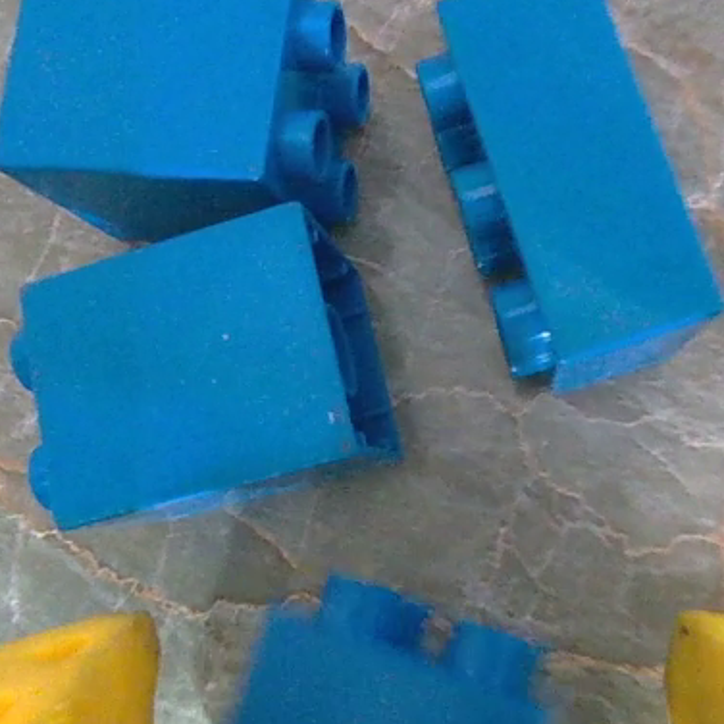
Question: To bring the blue lego at x=578, y=222 horizontally closer to the blue brick at x=201, y=366, is moving it leftward in the image the wrong way?
Answer: no

Question: Counting the blue brick at x=201, y=366 and the blue lego at x=578, y=222, how many lie further left in the image than the blue lego at x=578, y=222: one or none?
Answer: one

